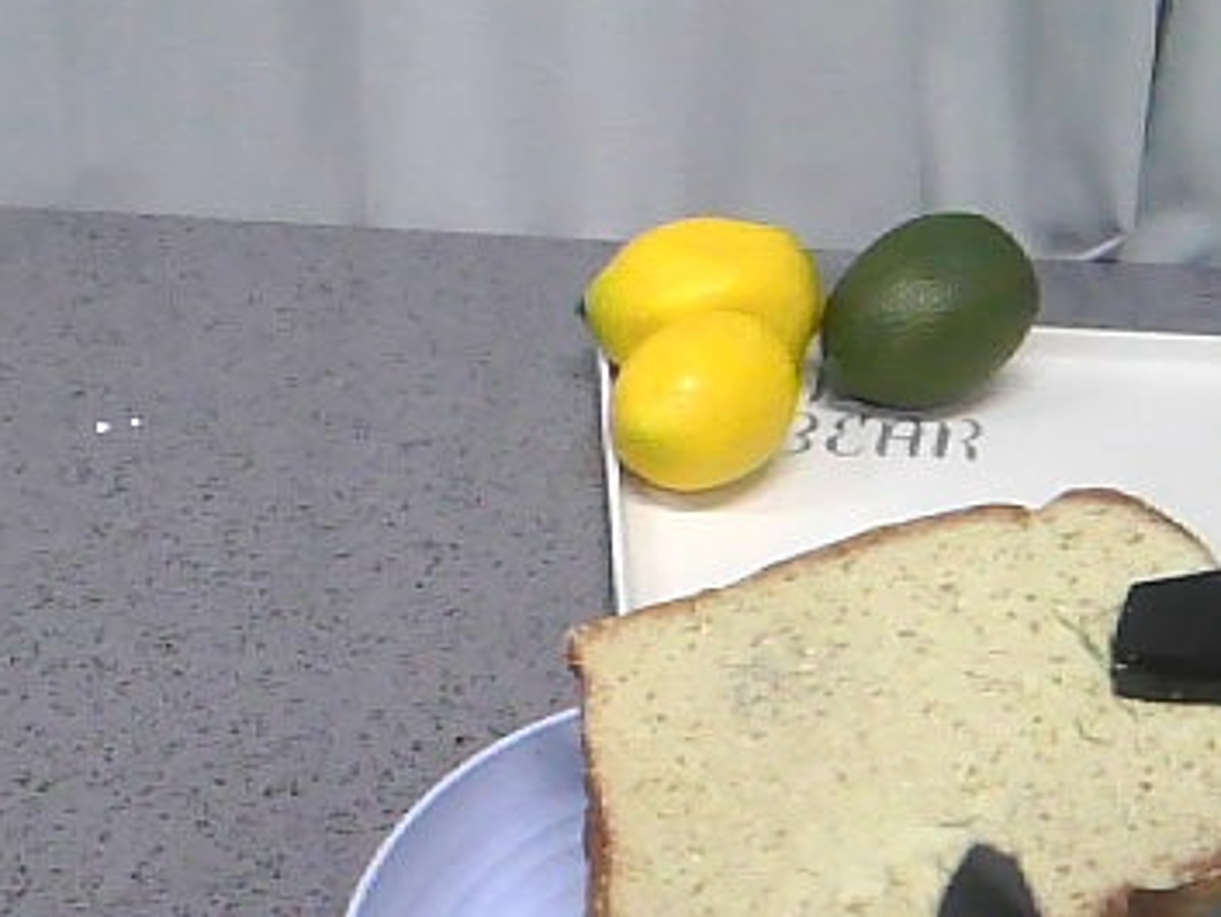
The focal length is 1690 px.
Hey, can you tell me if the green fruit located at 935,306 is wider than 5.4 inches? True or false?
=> False.
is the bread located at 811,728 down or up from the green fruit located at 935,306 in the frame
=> Down.
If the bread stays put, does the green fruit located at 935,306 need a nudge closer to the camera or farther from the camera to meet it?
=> Closer.
